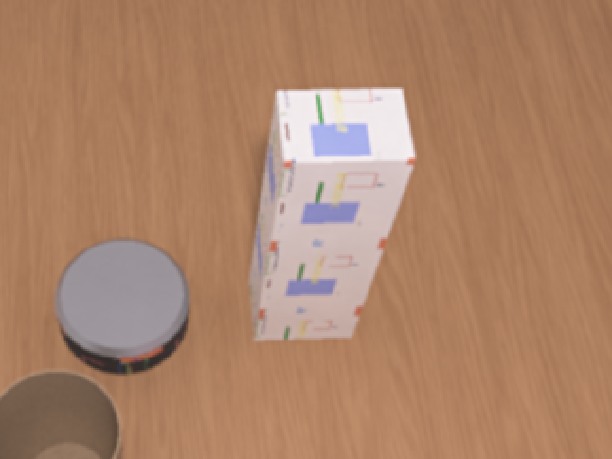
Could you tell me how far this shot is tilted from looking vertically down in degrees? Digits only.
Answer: 33
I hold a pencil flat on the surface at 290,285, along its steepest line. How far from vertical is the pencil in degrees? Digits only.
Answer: 0
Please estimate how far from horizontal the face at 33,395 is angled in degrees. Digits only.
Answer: 88
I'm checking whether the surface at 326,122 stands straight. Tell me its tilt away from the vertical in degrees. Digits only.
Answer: 90
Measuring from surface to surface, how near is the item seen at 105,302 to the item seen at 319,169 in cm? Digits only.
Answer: 4.2
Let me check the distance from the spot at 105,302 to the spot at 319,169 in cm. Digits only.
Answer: 19.4
